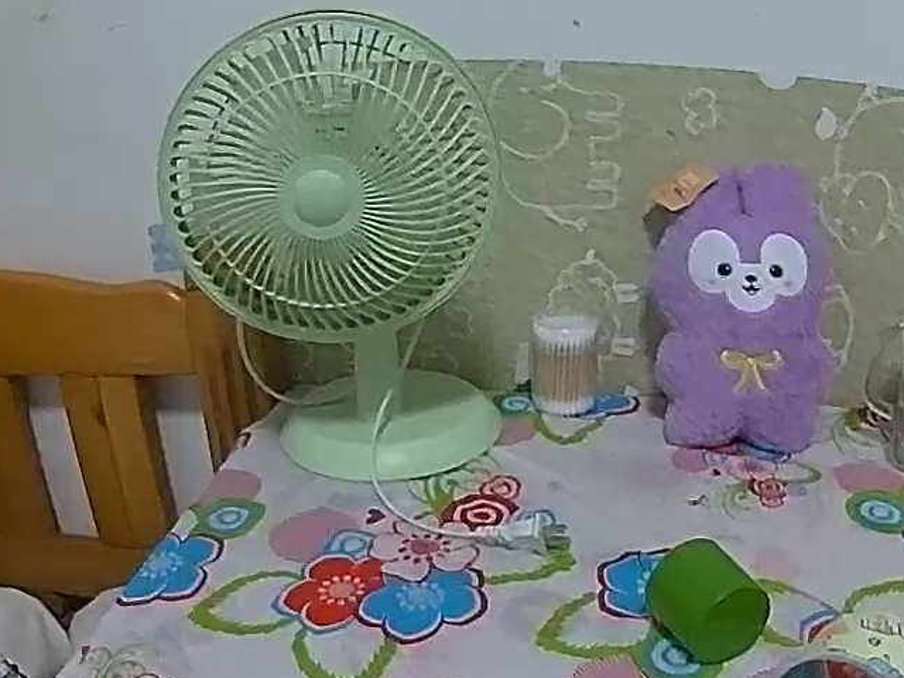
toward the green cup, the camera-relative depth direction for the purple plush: closer
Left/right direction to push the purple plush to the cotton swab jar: left.
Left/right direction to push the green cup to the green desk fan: left.
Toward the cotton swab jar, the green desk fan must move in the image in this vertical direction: down.
